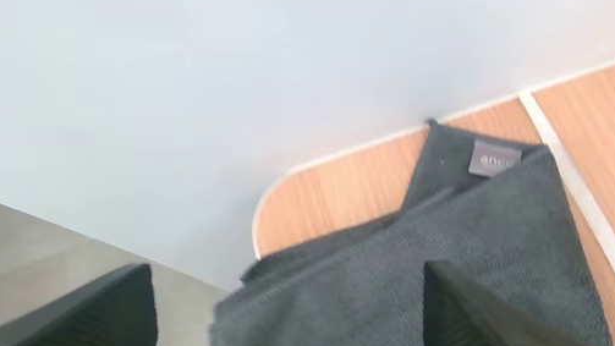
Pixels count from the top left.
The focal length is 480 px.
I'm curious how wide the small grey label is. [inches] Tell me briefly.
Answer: 1.2 inches, roughly.
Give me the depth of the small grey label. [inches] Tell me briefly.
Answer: The small grey label sits about 14.0 inches away.
